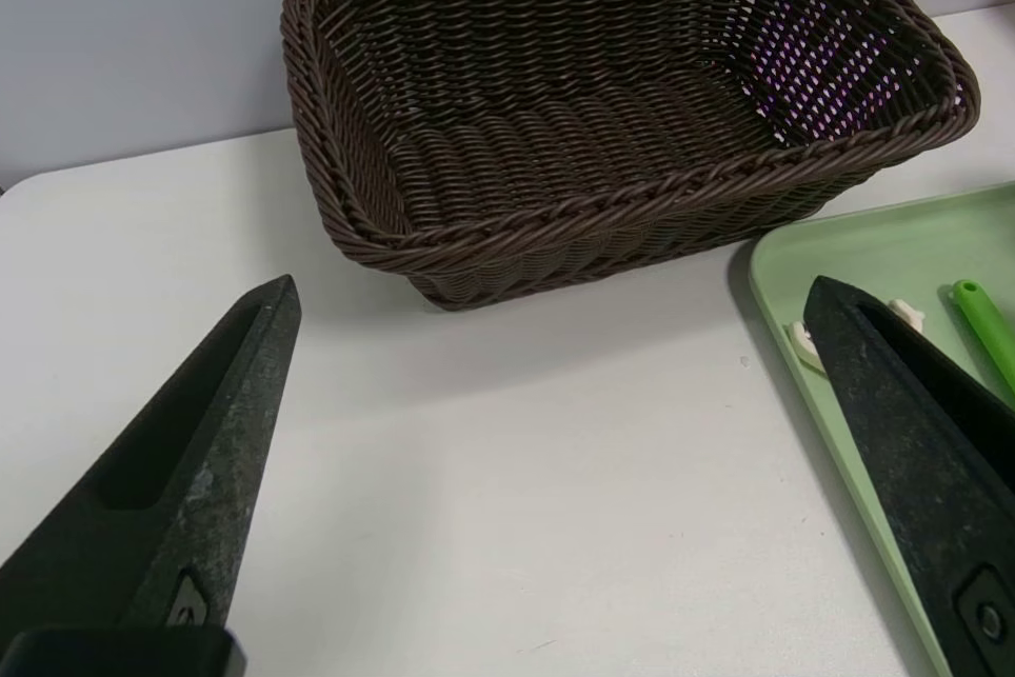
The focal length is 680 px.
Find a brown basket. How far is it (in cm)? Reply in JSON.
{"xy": [625, 121], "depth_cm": 42.4}
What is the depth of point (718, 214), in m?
0.323
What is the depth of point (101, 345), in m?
0.368
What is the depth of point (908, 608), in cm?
27.7
